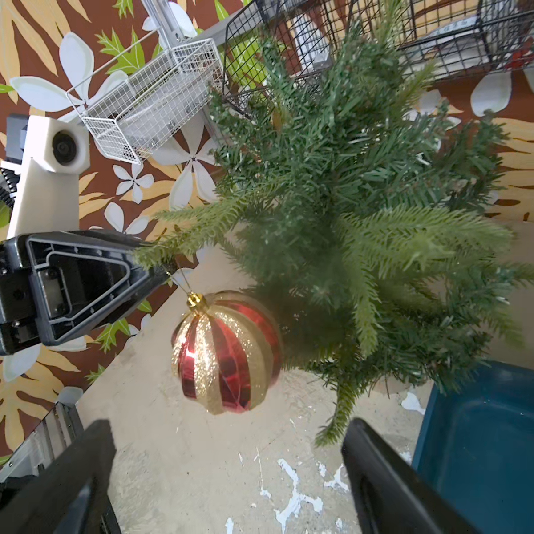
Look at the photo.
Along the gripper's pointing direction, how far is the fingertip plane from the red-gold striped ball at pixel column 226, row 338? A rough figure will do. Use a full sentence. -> Depth-wise, along the approach, the red-gold striped ball at pixel column 226, row 338 lies in front of the fingers by 7 centimeters.
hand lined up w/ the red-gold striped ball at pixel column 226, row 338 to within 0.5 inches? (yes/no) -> No
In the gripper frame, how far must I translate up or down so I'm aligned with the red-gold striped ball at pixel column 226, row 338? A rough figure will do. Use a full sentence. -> The TCP, moving up or down in the gripper frame to center on the red-gold striped ball at pixel column 226, row 338, needs to go 2 centimeters down.
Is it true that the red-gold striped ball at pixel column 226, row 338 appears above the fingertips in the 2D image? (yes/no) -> Yes.
